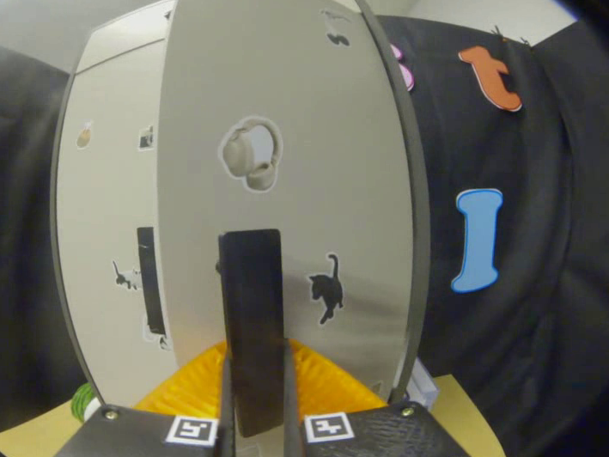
- estimated depth of the spot at column 228, row 138 (inches): 6
- the spot at column 40, row 270 depth (inches): 13
- the spot at column 194, row 253 distance from viewpoint (inches): 5
- the spot at column 194, row 297 → the spot at column 250, row 238 length (inches): 2
- deeper object, the spot at column 27, row 188 vs the spot at column 194, row 297: spot at column 27, row 188
- the spot at column 250, row 238 camera range (inches): 5
